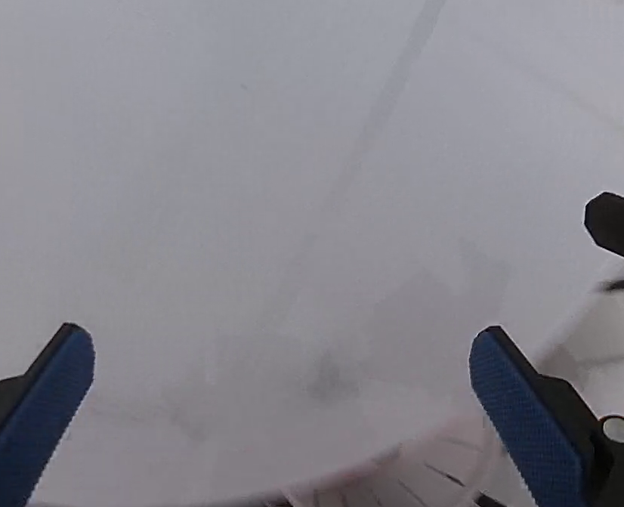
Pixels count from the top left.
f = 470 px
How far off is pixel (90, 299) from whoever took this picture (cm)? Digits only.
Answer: 23.3
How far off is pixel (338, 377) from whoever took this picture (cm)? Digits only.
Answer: 24.1
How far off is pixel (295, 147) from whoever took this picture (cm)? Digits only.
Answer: 26.6
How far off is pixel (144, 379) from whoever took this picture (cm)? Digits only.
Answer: 22.8
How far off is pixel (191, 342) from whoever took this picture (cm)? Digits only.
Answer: 23.6
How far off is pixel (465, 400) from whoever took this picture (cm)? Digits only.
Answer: 24.6
